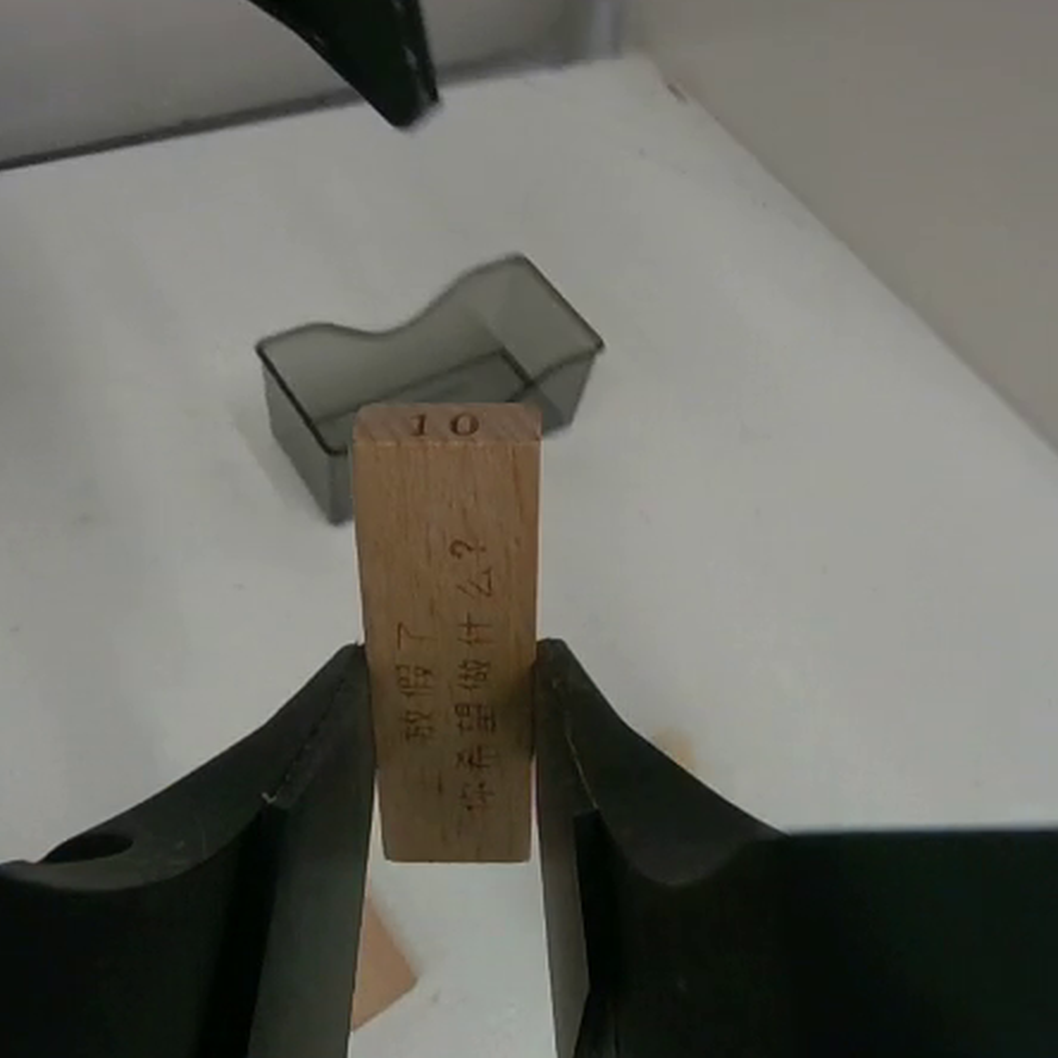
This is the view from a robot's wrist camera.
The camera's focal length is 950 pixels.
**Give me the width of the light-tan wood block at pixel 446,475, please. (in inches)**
1.0

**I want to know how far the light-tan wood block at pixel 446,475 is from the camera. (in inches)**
5.0

